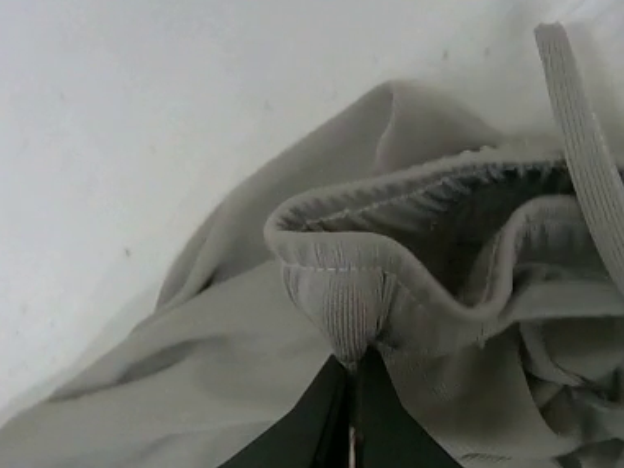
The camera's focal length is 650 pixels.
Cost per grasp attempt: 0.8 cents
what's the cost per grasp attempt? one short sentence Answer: Each grasp attempt costs 0.8 cents.
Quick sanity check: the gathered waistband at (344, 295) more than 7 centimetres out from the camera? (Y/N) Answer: Y.
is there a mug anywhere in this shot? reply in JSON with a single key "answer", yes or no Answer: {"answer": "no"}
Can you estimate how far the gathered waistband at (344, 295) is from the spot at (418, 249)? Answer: 3.0 centimetres.
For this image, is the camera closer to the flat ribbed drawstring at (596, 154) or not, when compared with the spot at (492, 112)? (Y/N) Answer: Y.
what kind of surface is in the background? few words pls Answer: plain whitish surface, small dark specks
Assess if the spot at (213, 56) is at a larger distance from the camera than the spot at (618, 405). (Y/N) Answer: Y.
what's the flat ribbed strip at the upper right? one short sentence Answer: It looks like a grey drawstring or flat cord.
